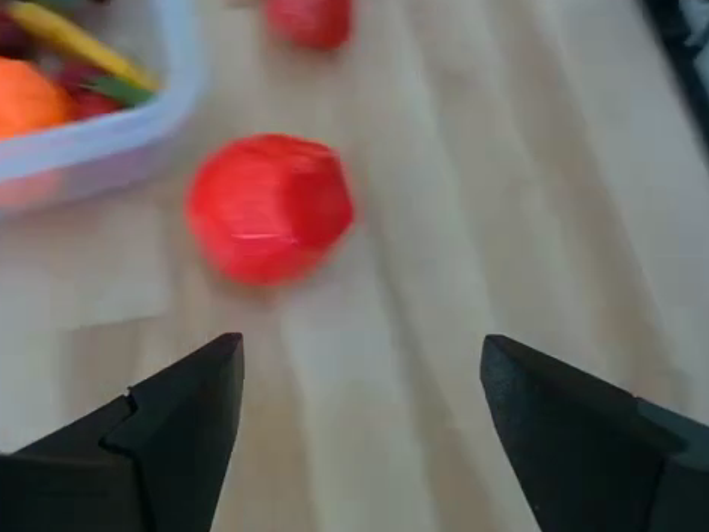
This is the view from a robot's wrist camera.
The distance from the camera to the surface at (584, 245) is 24 cm.
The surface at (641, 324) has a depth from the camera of 24 cm.
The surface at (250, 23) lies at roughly 23 cm from the camera.
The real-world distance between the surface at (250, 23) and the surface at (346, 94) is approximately 6 cm.
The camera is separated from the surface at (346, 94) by 23 cm.
